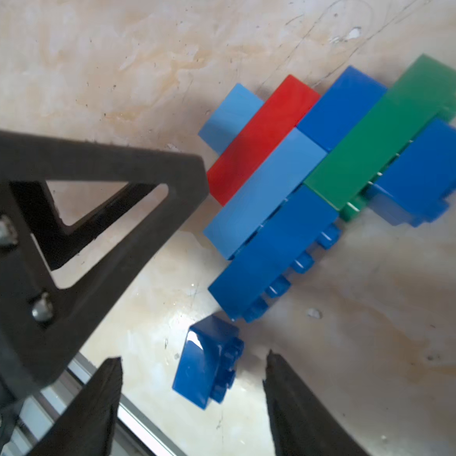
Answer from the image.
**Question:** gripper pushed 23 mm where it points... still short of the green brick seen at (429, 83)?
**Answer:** yep

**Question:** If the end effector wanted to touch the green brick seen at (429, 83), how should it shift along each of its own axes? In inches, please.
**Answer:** 3.6 in to the right, 3.5 in up, 2.0 in forward

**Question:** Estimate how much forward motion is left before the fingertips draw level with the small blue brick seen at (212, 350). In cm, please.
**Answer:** approximately 2.3 cm

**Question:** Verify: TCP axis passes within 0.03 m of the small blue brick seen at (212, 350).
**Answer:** yep

